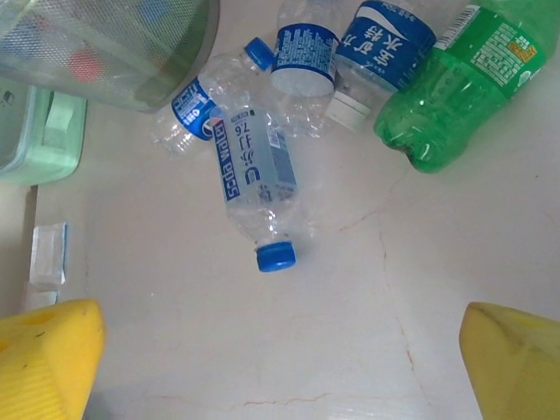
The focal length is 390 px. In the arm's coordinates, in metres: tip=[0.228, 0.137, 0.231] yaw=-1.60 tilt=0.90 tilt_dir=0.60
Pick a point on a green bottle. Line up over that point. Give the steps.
Green bottle: at (501, 40)
Spot straight below the gripper: (473, 286)
Gap right in the image ≈ 0.040 m
Gap up in the image ≈ 0.140 m
Image right, in the arm's axes = (cos(yaw), sin(yaw)) = (cos(-1.60), sin(-1.60)) = (-0.029, -1.000)
Image up, in the arm's axes = (-sin(yaw), cos(yaw)) = (1.000, -0.029)
Move = gap right × image right + gap up × image up = 0.040 × (-0.029, -1.000) + 0.140 × (1.000, -0.029) = (0.139, -0.044) m
Target = tip + move = (0.228, 0.137) + (0.139, -0.044) = (0.367, 0.093) m
Length of the move = √(0.139² + (-0.044)²) = 0.146 m
Lined up before the move (within 0.02 m)? 0.146 ≥ 0.02, so no
